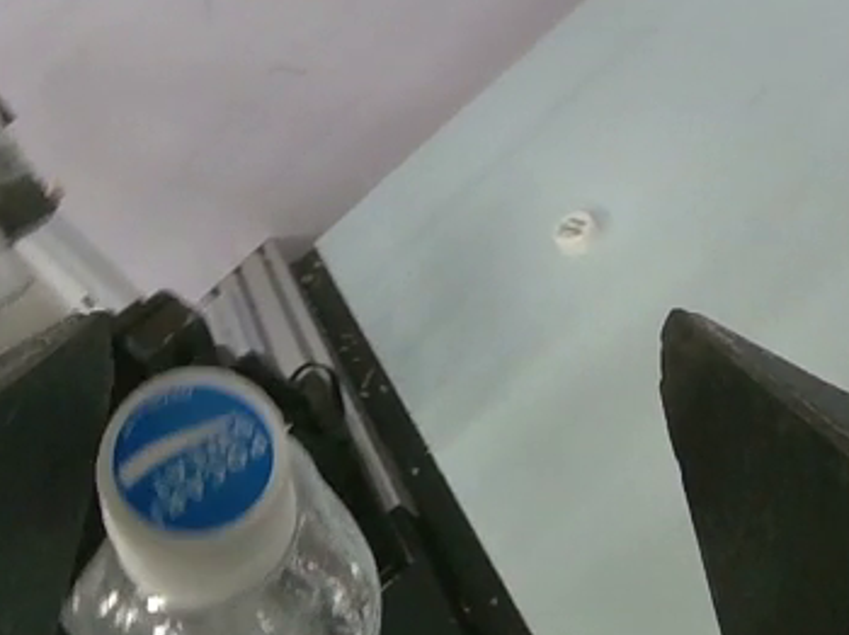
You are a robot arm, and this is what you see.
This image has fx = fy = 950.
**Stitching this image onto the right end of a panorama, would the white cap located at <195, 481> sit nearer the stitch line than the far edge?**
Yes.

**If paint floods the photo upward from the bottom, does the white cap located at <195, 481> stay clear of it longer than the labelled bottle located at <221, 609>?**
Yes.

